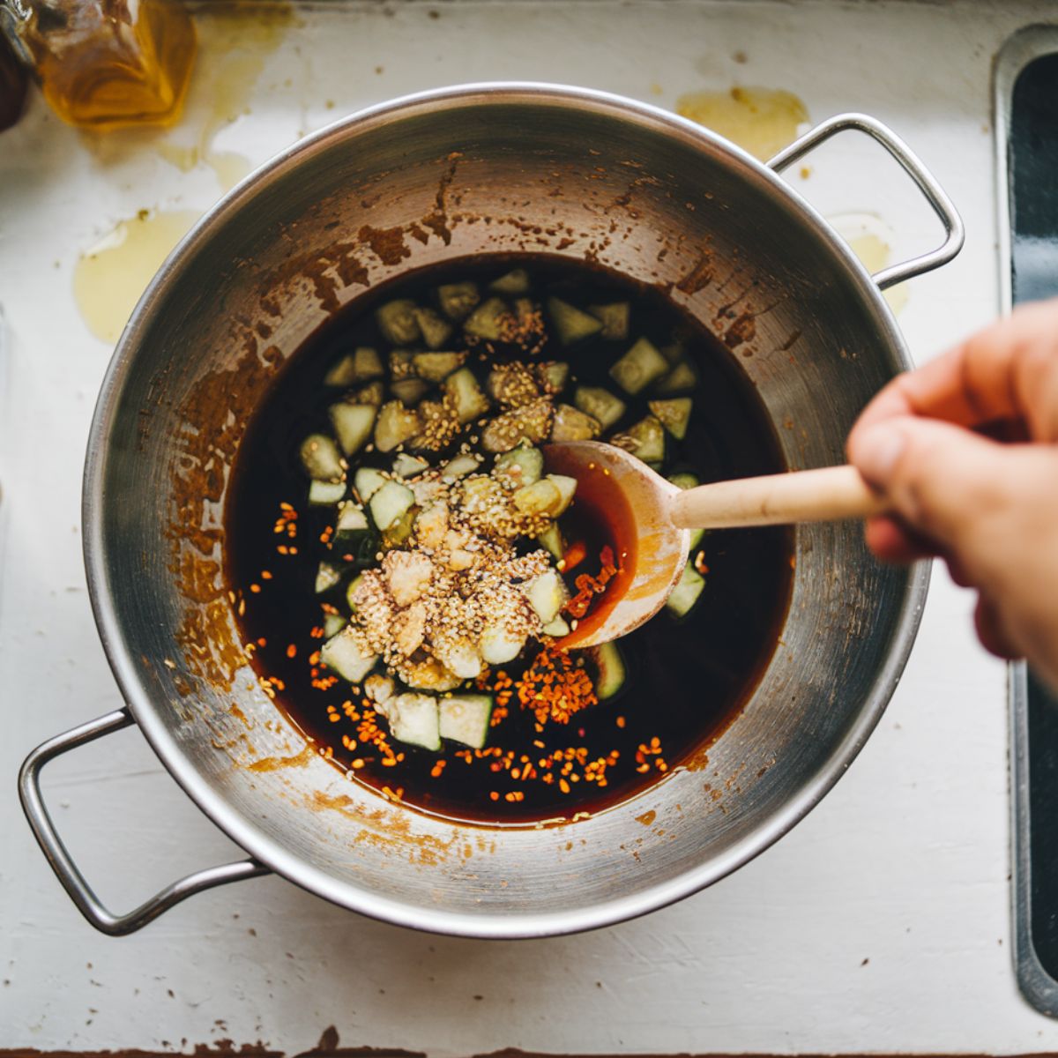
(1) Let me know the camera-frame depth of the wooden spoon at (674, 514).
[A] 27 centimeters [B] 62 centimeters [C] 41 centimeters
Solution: C
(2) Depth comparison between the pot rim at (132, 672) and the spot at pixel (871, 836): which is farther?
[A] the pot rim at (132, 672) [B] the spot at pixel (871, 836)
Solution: B
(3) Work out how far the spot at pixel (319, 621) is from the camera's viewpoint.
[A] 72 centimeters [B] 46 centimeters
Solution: B
